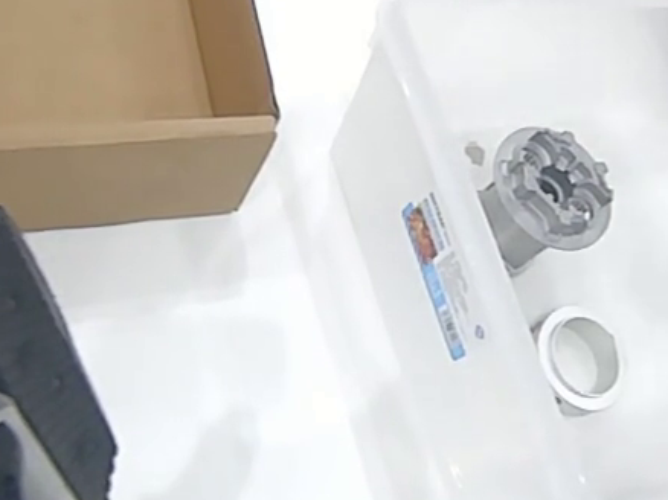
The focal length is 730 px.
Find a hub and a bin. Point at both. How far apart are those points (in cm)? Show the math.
Hub: at (549, 191), depth ≈ 30.8 cm
Bin: at (606, 6), depth ≈ 31.5 cm
Difference in the image plane ≈ 8.5 cm
Depth difference = 31.5 − 30.8 = 0.7 cm
Straight-line distance = √(difference in the image plane² + depth difference²) = √(8.5² + 0.7²) = 8.5 cm
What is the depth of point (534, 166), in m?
0.310
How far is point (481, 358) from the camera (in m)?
0.249
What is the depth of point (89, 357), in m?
0.269
